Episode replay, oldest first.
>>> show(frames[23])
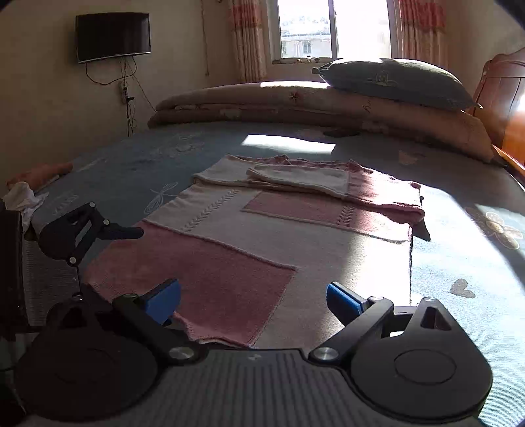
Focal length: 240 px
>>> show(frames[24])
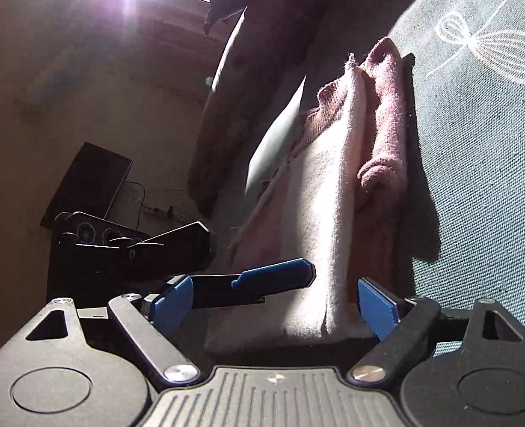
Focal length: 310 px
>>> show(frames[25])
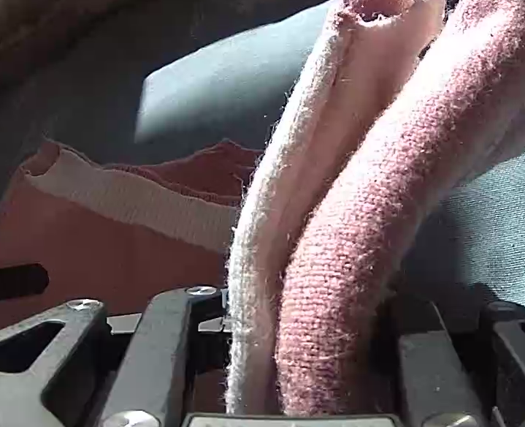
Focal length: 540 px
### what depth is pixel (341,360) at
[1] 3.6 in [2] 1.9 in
1

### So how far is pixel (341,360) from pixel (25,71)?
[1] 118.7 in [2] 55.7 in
2

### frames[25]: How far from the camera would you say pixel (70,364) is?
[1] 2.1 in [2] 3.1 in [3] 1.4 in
2

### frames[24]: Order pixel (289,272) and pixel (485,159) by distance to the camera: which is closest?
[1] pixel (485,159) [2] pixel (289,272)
1

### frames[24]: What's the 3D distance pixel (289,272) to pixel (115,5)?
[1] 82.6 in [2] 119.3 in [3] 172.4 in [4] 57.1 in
2

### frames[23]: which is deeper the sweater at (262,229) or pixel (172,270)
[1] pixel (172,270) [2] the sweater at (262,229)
2

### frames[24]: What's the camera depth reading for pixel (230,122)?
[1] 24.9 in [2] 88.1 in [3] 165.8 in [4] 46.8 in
4

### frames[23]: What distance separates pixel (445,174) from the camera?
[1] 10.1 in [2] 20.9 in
2

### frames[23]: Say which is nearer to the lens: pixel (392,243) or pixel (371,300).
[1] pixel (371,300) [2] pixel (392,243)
1

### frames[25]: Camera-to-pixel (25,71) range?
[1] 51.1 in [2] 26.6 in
1

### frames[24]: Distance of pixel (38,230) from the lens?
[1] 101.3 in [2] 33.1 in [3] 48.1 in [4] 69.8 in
4

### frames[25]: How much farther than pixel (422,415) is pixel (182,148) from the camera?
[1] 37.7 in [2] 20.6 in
2

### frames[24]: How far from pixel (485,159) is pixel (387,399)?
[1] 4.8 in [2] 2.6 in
1

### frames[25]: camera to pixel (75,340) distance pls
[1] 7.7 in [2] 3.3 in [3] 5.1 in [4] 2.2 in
2

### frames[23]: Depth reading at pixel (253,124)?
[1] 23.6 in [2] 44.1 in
2

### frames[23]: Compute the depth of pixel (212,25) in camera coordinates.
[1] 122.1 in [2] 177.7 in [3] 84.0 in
3

